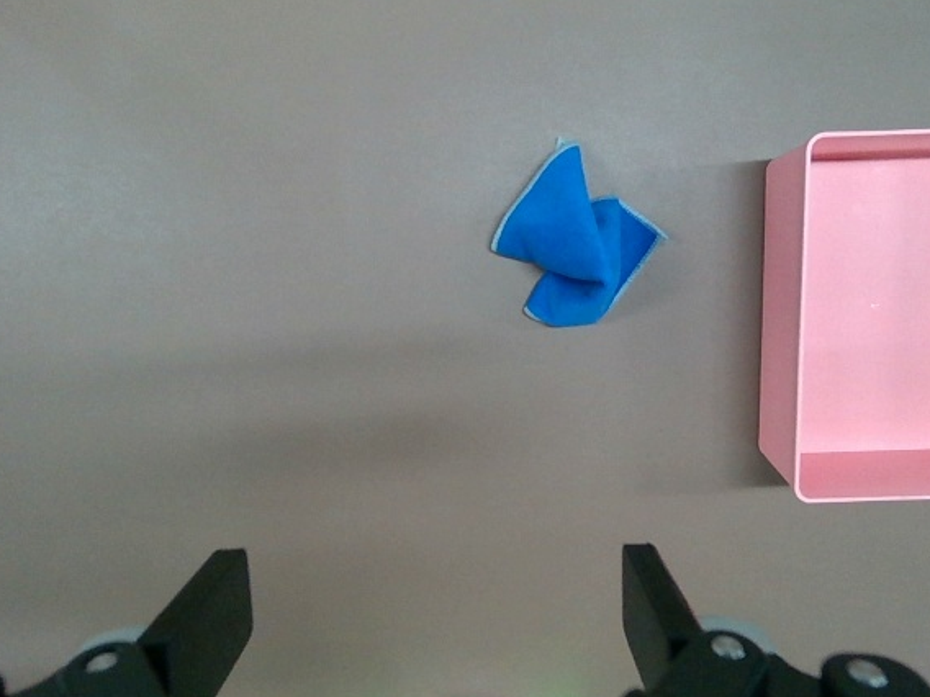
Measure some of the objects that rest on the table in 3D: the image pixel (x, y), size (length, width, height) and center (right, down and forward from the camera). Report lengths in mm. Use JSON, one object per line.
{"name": "blue cloth", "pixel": [588, 251], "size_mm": [146, 137, 84], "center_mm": [100, -95, 587]}

